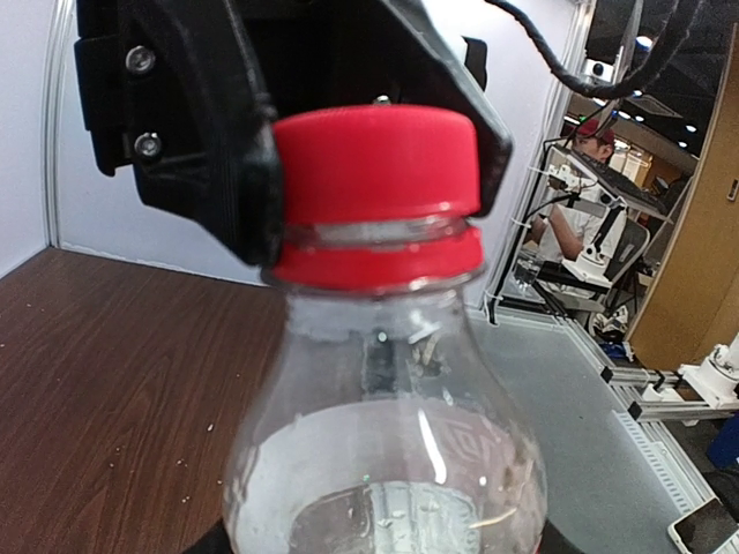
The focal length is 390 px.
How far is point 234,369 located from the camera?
50.7cm

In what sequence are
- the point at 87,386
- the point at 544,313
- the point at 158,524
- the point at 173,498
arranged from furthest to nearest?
the point at 544,313
the point at 87,386
the point at 173,498
the point at 158,524

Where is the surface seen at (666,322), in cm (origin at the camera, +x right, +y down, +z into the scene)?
(206.2, 24.1, 226.2)

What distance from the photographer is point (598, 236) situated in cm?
127.0

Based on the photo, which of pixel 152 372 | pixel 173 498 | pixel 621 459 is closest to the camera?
pixel 173 498

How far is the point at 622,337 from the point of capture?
2.673 meters

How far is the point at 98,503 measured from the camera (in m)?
0.267

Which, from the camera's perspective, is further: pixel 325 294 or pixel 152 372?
pixel 152 372

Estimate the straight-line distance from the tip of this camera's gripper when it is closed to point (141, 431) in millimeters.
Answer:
398

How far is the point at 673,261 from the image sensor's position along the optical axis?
2.284 meters

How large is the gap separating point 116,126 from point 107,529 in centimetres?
36.1

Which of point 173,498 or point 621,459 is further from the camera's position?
point 621,459

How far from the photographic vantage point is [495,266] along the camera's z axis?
79.8 cm

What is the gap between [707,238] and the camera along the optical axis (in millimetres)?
1972

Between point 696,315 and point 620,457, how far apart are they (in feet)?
7.552

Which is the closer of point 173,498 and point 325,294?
point 325,294

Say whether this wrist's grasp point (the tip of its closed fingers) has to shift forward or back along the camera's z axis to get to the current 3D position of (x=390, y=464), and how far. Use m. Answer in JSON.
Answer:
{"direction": "back", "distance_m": 0.041}

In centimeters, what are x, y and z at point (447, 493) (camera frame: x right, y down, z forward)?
(1.0, 3.1, 5.2)

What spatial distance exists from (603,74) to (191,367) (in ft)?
2.849

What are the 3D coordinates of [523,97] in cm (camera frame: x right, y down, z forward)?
(27.7, -36.7, 65.0)

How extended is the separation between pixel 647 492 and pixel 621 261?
1.305 meters

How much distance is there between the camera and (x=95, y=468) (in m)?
0.298

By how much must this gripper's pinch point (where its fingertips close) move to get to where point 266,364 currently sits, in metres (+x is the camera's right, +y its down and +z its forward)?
(-0.163, 0.055, 0.441)

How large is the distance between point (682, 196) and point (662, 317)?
0.979 m

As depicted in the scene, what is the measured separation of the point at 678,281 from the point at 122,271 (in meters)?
3.065

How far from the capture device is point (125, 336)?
1.611 feet

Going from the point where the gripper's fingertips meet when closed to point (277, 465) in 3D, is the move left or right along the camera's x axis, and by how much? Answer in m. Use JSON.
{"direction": "left", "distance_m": 0.016}
